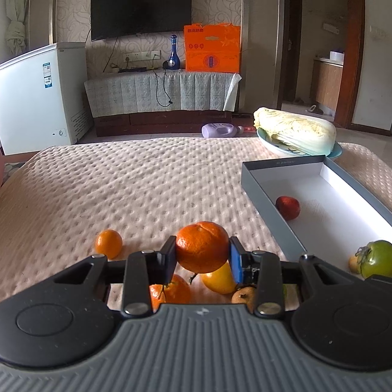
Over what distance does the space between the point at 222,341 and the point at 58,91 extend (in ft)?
5.980

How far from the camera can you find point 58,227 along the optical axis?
0.924ft

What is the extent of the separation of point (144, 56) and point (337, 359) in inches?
88.27

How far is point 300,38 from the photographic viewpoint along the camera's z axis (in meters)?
2.527

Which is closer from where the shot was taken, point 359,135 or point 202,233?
point 202,233

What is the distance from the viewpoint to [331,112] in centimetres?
256.5

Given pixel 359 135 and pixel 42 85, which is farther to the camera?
pixel 359 135

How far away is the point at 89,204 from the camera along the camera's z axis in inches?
12.82

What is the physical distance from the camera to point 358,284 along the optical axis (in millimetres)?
61

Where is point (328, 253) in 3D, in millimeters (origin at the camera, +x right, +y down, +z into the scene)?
(162, 72, 238)

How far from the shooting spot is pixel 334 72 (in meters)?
2.324

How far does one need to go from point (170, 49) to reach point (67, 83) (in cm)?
96.1

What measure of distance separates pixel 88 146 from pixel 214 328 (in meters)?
0.552

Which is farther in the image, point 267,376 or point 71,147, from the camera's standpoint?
point 71,147

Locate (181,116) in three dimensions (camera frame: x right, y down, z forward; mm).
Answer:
(-119, -632, 1706)

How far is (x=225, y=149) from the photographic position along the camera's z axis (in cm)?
47.2

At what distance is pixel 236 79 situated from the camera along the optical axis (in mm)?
1511
